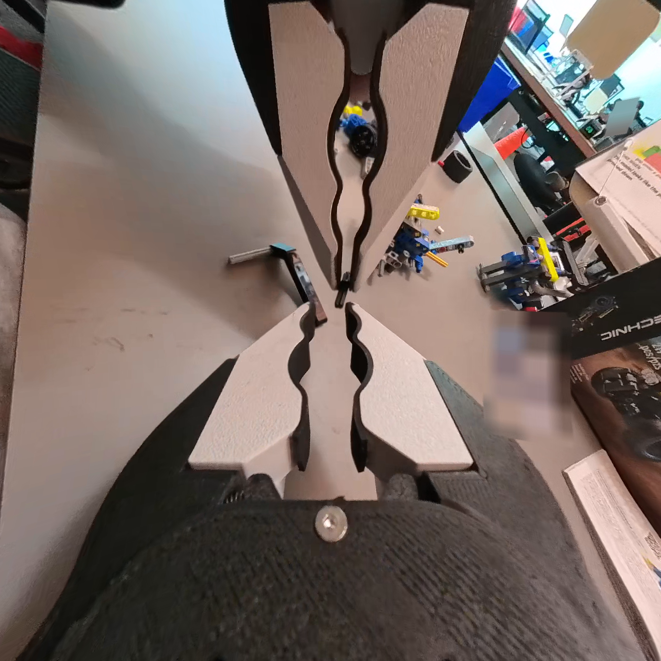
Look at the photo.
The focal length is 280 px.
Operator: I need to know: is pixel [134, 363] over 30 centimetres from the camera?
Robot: no
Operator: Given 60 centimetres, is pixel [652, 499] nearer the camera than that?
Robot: yes
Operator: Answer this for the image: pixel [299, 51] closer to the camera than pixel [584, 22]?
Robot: yes
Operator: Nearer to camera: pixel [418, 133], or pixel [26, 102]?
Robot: pixel [418, 133]
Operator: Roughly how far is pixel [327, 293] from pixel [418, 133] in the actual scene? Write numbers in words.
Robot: twelve centimetres
